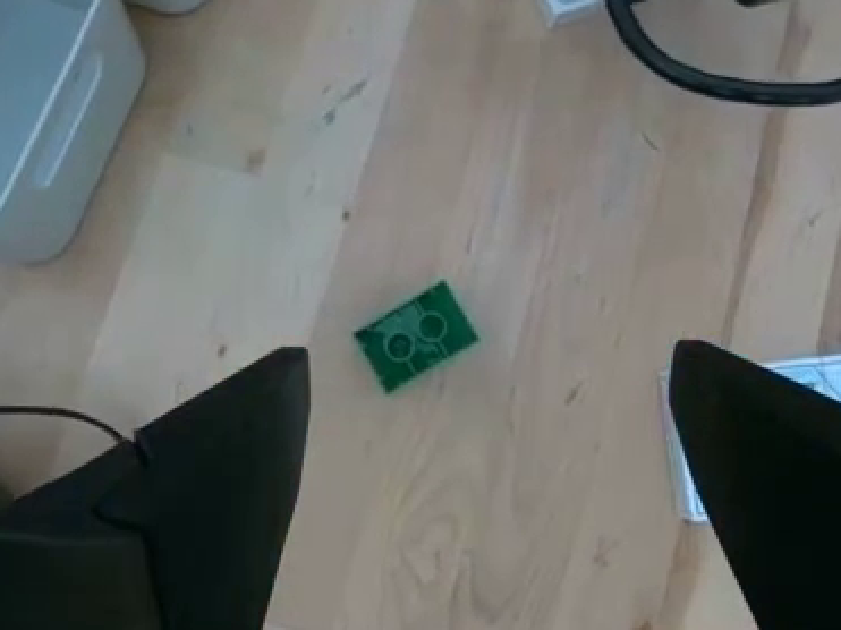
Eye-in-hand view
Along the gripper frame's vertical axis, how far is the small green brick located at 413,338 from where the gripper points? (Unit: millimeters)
97 down
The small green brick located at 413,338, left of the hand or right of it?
left
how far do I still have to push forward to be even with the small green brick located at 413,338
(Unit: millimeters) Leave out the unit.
193
